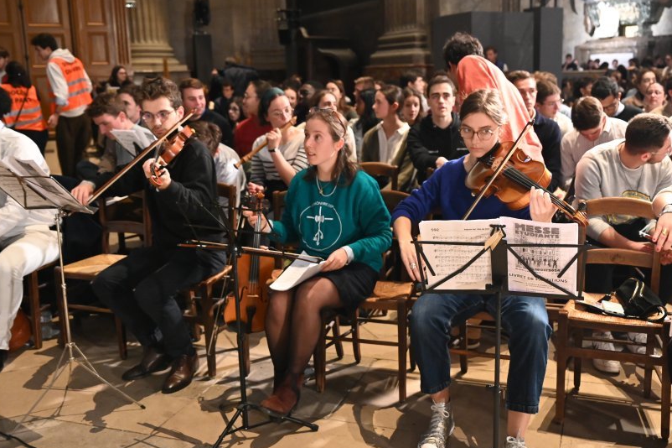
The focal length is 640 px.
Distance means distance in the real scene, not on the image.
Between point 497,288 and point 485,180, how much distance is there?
608 mm

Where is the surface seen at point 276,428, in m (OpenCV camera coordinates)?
(-0.28, 0.98, 3.12)

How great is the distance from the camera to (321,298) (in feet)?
10.2

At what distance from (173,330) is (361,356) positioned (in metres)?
1.09

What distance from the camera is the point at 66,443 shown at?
314 centimetres

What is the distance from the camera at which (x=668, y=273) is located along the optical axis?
10.6 feet

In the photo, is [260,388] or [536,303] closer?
[536,303]

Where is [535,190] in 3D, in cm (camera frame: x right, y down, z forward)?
(81, -13, 251)

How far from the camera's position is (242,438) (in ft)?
9.99

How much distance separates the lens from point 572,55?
18.5 metres

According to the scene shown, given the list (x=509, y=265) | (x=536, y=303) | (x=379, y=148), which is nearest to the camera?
(x=509, y=265)

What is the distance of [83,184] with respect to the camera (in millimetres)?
3694

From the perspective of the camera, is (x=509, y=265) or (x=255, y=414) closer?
(x=509, y=265)

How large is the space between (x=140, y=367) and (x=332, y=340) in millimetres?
1098

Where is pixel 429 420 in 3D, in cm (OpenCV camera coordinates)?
(46, 95, 309)

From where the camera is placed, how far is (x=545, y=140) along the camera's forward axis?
4.43 m

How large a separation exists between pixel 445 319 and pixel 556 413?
30.3 inches

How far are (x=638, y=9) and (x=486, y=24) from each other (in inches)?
504

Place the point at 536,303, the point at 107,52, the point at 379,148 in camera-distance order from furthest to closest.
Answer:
the point at 107,52 → the point at 379,148 → the point at 536,303

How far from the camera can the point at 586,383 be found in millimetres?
3368

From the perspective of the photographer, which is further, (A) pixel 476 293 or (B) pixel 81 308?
(B) pixel 81 308

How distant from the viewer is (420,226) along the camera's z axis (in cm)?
221

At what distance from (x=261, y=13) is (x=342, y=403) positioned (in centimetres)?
1136
